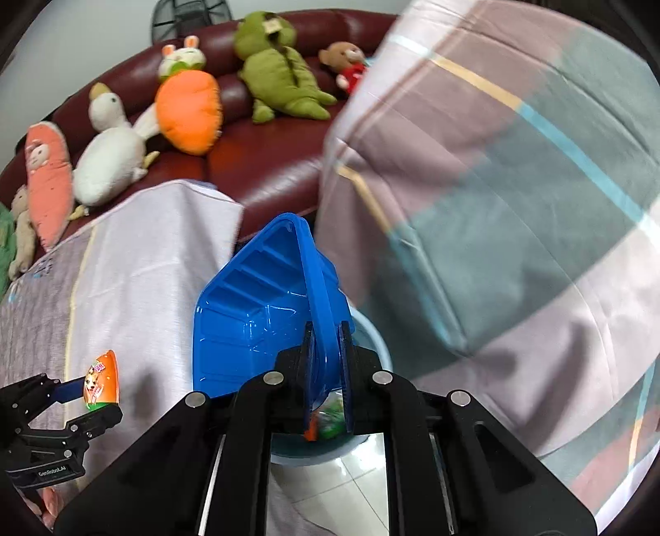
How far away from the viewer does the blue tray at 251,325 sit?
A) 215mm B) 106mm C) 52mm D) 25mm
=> A
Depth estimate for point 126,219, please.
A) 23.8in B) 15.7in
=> B
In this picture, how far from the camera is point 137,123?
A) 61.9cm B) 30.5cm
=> A
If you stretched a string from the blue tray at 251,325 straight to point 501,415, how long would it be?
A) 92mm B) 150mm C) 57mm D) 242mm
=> D
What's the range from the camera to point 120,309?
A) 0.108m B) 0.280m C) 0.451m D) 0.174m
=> B
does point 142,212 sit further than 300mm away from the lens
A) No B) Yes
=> B
